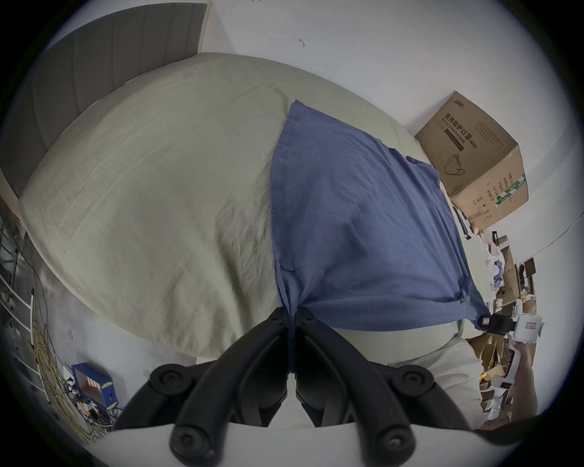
As seen in the photo, which lies farther from the camera: the spot at x=332, y=301 or the spot at x=336, y=258?
Answer:
The spot at x=336, y=258
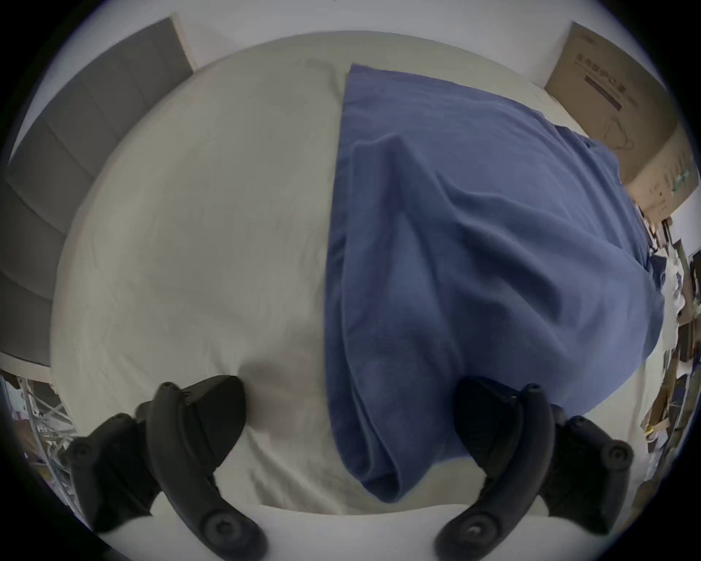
As seen in the photo, which lies farther from the camera: the spot at x=203, y=324 or the spot at x=233, y=129?
Answer:
The spot at x=233, y=129
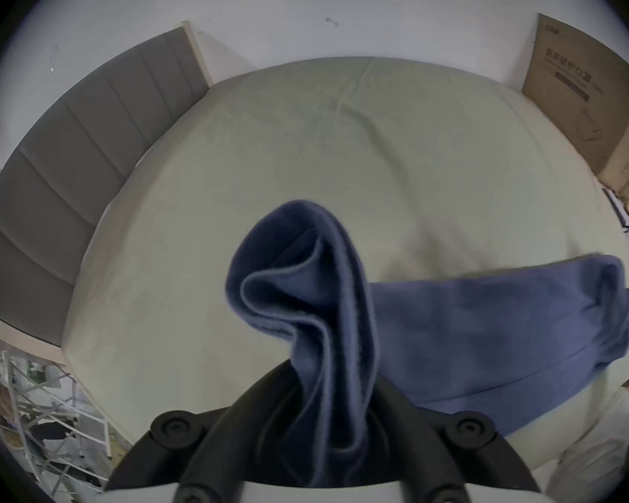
As seen in the photo, which lies farther from the camera: the spot at x=207, y=390 or the spot at x=463, y=164?
Answer:
The spot at x=463, y=164
